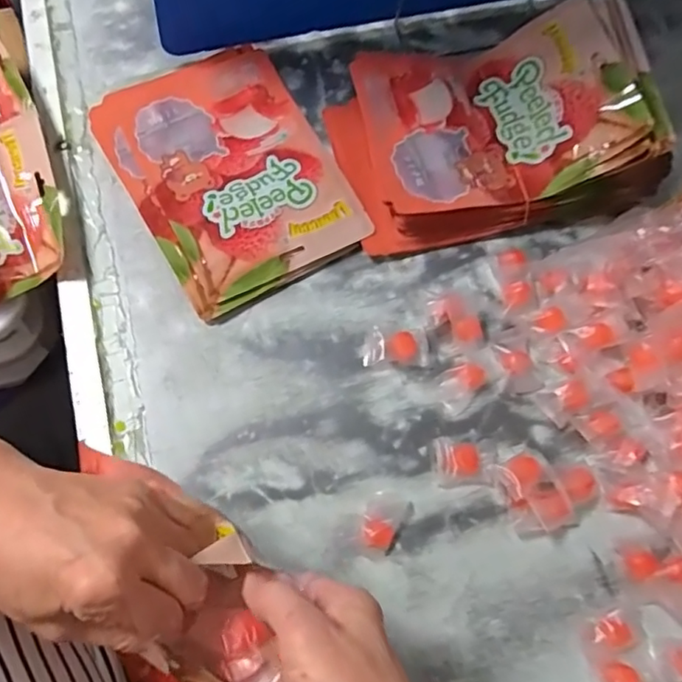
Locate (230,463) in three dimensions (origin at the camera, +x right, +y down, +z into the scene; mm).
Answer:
(-87, 95, 433)

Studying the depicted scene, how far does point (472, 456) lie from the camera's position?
18.13 inches

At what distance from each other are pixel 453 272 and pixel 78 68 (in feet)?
1.329

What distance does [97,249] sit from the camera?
1.560ft

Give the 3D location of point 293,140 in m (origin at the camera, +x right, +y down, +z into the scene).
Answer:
(-0.047, -0.180, 0.533)

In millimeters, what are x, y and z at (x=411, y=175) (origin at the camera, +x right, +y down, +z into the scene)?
(54, -136, 504)

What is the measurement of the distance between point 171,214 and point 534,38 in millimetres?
352

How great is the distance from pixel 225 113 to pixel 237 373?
0.820 feet

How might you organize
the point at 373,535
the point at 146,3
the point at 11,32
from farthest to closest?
1. the point at 11,32
2. the point at 146,3
3. the point at 373,535

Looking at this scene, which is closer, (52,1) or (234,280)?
(234,280)

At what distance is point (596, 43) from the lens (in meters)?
0.522

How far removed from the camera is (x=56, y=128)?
518 mm

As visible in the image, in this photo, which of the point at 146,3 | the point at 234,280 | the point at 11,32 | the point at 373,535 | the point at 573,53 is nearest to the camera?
the point at 373,535

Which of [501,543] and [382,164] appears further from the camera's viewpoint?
[382,164]

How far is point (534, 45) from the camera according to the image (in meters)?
0.550

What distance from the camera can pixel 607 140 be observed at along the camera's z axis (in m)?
0.501

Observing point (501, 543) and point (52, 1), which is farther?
point (52, 1)

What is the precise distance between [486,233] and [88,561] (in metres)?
0.429

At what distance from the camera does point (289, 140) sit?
0.533m

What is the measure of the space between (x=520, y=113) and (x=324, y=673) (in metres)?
0.487

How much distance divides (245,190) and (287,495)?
261 mm

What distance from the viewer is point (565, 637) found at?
43.5 cm

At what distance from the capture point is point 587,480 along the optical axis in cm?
46.3
